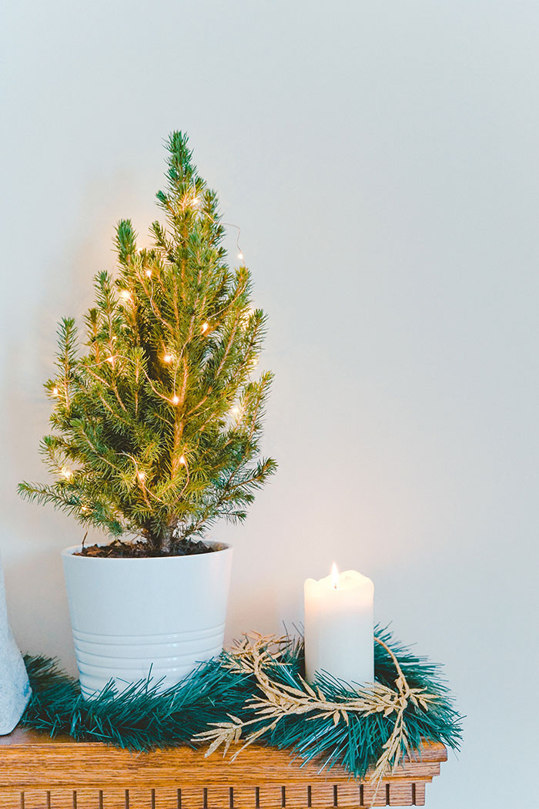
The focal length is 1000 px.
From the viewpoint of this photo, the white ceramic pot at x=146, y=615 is 921 mm away.
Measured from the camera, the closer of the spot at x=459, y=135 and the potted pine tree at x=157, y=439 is the potted pine tree at x=157, y=439.
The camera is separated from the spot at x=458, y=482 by 1104 mm.
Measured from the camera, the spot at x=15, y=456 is 1071 mm away.
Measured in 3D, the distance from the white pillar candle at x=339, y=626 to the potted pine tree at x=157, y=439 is 244 mm.
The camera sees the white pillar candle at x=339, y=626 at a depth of 925 mm.
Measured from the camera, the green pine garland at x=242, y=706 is 917 mm away.
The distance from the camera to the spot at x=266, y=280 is 1108 mm.
